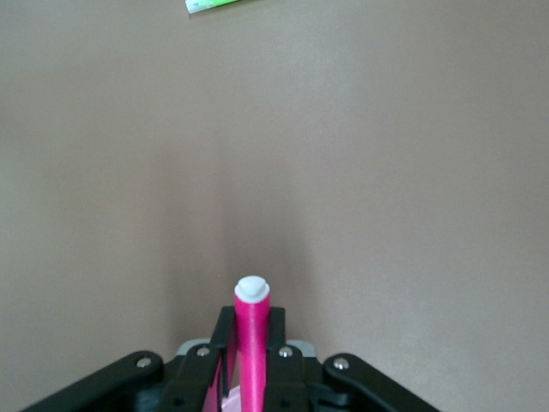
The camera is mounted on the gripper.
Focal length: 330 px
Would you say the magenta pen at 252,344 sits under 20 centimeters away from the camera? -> Yes
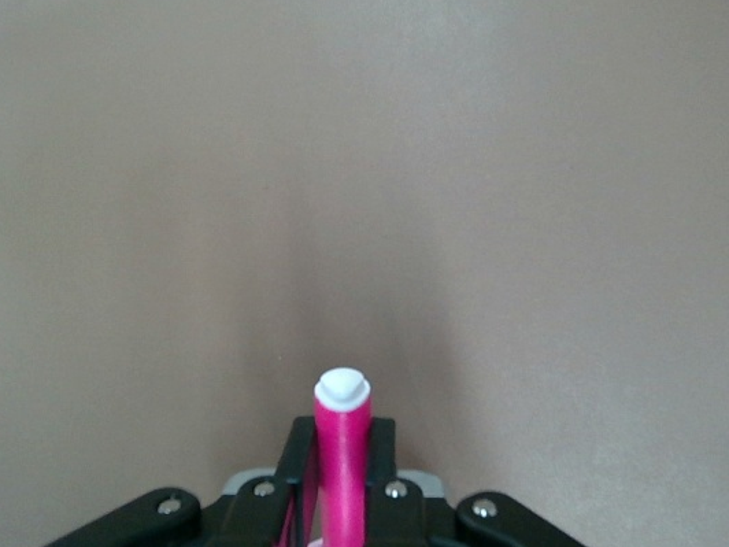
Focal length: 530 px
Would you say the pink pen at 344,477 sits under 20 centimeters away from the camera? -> Yes
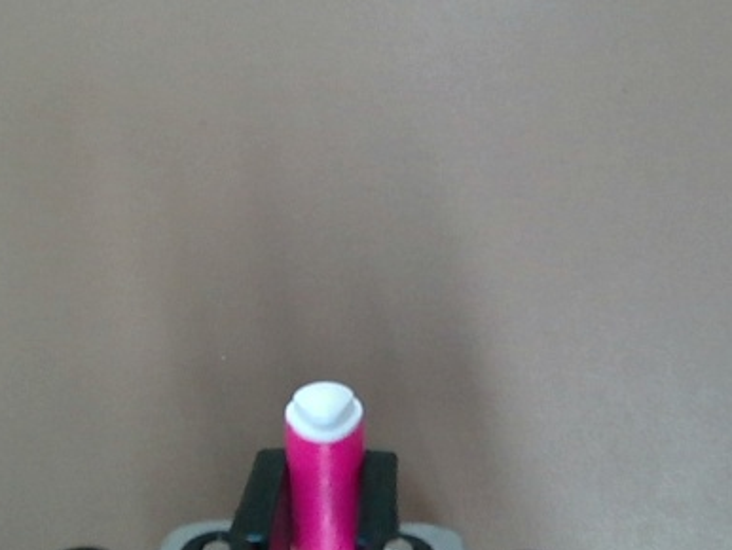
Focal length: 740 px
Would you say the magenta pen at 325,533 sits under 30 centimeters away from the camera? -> Yes
